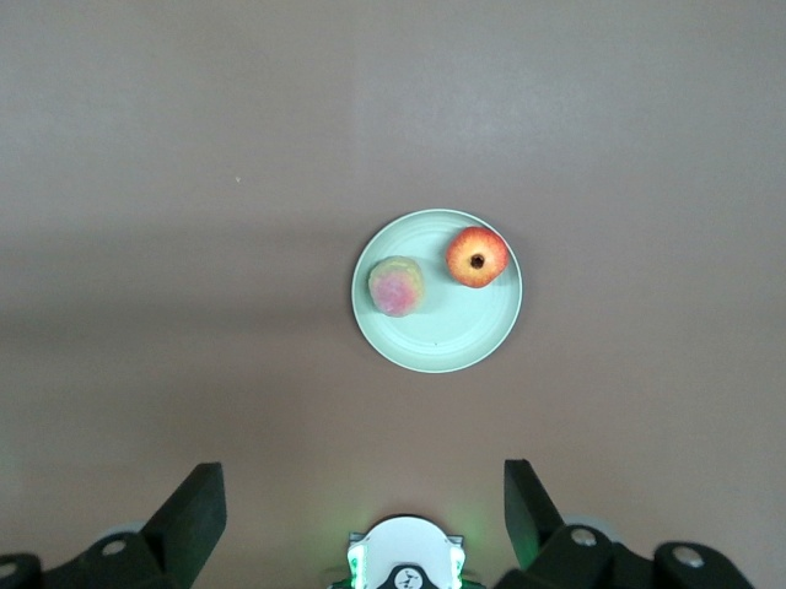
- the pink-and-yellow-green fruit at pixel <397, 287> width across (centimetres): 6.9
- the red apple at pixel <475, 257> est. width (centimetres): 7.3
- the green plate at pixel <459, 324> ↔ the red apple at pixel <475, 257> distance (centimetres): 13.1
